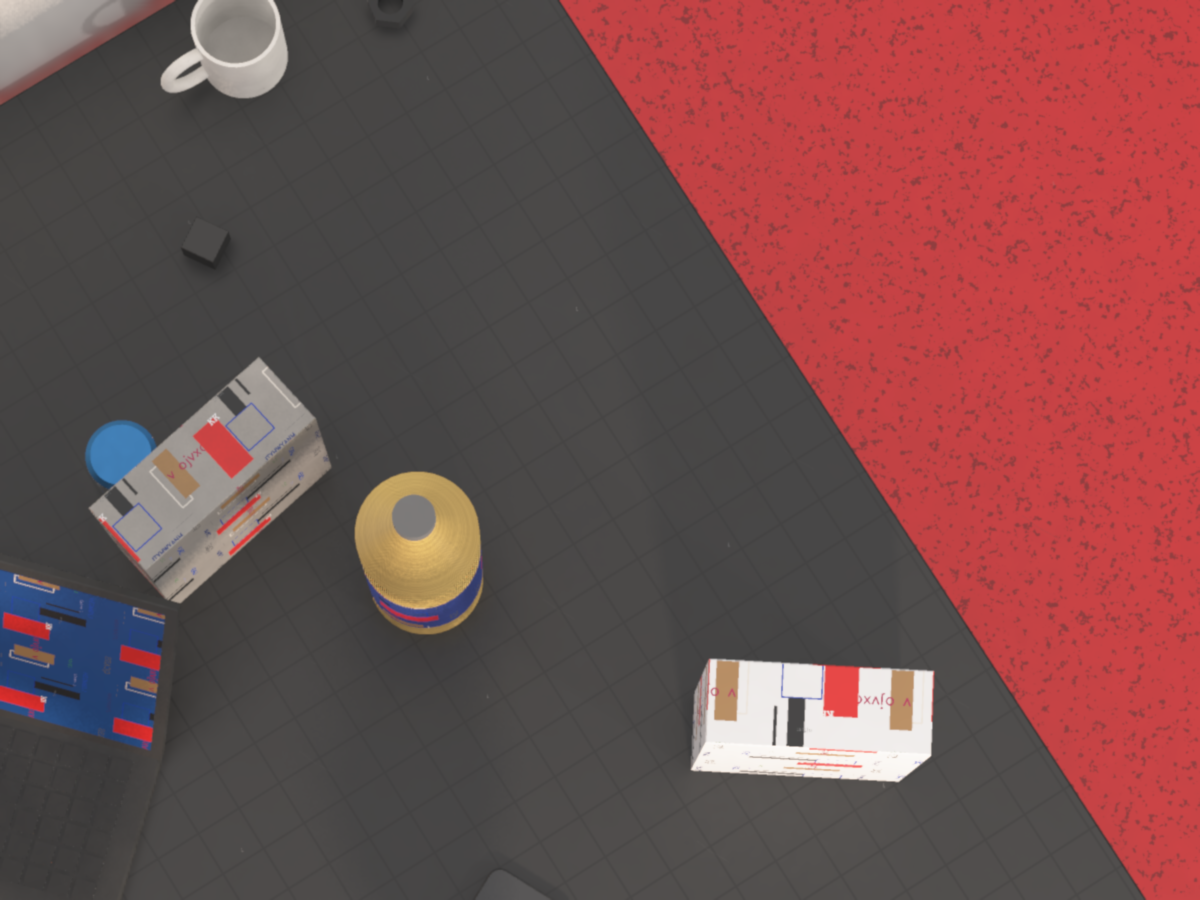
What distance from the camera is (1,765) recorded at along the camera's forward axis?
2.752 meters

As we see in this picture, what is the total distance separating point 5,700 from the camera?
2.743 m

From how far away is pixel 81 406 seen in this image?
2814 mm

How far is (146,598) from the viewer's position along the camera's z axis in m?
2.621

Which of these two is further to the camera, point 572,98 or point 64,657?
point 572,98

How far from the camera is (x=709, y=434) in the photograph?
2.819m

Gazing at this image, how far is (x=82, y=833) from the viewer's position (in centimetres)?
274.5

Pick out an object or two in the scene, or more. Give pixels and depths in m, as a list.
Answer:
- box (214, 482): 2.590 m

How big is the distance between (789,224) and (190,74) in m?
1.077

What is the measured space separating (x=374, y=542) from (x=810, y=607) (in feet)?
1.361

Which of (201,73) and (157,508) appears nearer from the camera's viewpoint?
(157,508)

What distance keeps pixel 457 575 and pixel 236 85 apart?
0.491 metres

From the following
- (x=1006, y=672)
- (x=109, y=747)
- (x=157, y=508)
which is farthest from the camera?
(x=1006, y=672)

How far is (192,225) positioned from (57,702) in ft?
1.261

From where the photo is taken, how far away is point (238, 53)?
9.383 feet

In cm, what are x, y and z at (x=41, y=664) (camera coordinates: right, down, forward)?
(-41.6, 16.0, 270.0)

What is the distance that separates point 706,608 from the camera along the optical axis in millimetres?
2796

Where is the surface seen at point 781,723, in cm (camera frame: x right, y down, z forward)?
(12.8, 19.3, 255.5)
